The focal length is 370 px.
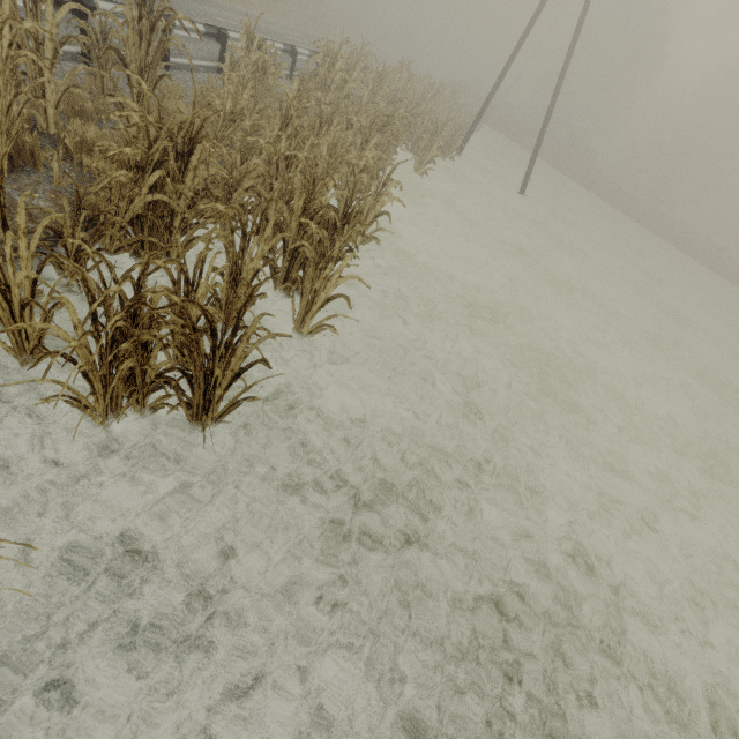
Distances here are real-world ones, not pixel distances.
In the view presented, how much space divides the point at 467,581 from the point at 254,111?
25.5ft

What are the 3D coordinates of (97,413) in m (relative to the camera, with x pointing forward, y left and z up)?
(2.96, 2.18, -0.36)

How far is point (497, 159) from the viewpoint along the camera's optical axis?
28172 millimetres

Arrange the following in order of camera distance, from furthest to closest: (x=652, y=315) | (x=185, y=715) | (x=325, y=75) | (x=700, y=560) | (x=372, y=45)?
(x=372, y=45) > (x=652, y=315) > (x=325, y=75) > (x=700, y=560) > (x=185, y=715)

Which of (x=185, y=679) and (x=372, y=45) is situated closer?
(x=185, y=679)

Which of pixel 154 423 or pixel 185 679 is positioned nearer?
pixel 185 679

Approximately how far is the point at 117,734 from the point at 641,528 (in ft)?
20.9

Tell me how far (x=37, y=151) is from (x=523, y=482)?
7044mm

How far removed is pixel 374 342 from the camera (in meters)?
5.65

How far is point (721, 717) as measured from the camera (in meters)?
3.87

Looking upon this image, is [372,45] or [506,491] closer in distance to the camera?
[506,491]

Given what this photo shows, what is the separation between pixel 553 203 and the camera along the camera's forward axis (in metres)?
24.8

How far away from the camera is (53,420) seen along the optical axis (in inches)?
119

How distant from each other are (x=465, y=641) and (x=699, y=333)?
18.7 metres

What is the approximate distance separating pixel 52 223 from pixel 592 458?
8038mm

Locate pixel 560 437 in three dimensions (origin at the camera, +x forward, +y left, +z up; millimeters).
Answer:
(6121, -3166, -1119)

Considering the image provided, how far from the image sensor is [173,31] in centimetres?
823

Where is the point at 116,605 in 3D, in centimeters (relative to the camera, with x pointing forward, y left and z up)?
(245, 168, -157)

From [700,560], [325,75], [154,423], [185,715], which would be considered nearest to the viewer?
[185,715]

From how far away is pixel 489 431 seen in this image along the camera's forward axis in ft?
17.7

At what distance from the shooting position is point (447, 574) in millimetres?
3619

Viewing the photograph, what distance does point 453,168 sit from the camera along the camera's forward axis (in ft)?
58.6
